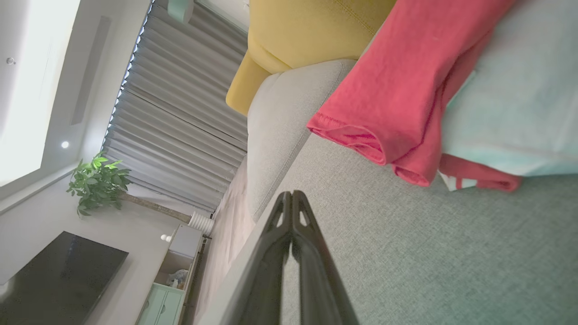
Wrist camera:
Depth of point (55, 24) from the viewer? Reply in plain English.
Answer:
The depth is 197 centimetres.
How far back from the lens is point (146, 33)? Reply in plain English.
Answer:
It's 297 centimetres away.
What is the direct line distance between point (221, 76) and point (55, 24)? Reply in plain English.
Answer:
Approximately 182 centimetres.
